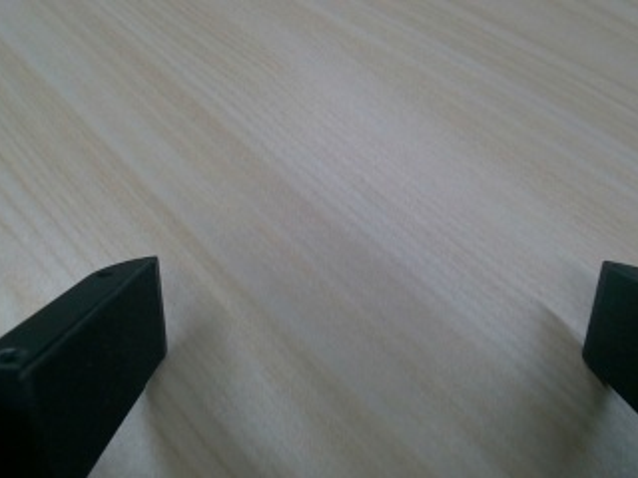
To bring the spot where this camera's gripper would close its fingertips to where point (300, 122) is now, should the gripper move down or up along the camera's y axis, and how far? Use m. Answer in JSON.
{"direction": "up", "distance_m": 0.040}

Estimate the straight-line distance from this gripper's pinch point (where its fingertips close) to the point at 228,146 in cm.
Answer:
5.0

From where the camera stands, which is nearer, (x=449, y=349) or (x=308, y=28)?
(x=449, y=349)

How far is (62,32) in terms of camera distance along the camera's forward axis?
0.14 metres

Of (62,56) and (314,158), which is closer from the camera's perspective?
(314,158)

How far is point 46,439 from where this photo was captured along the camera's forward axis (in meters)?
0.06

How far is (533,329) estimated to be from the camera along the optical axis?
3.70 inches

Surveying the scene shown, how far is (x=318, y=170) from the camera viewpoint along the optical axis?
0.382 ft

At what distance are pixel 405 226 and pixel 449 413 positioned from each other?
0.04 metres

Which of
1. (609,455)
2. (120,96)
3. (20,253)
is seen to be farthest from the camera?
(120,96)

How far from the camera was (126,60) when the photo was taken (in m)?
0.14

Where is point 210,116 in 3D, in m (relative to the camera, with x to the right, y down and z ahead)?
(-0.031, -0.035, 0.126)

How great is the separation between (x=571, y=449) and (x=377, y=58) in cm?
11.4

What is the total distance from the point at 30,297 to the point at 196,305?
0.04 m

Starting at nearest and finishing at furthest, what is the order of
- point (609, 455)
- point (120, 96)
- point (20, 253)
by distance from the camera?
point (609, 455)
point (20, 253)
point (120, 96)

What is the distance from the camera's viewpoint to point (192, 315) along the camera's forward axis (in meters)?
0.10

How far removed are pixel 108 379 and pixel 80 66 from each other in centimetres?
11.2

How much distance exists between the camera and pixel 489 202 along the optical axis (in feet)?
0.36

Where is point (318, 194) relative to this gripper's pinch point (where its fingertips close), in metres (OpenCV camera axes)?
(-0.012, -0.018, 0.001)

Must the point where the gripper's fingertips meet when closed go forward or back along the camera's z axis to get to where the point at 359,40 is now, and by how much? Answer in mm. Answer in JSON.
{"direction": "forward", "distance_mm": 26}

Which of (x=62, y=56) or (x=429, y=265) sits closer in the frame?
(x=429, y=265)

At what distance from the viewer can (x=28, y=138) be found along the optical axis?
0.12 metres

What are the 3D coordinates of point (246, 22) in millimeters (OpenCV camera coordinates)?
(-24, -72, 144)

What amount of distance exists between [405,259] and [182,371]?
0.185 ft

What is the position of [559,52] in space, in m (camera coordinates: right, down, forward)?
(0.075, -0.059, 0.133)

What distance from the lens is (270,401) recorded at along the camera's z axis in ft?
0.29

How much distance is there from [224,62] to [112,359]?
0.330ft
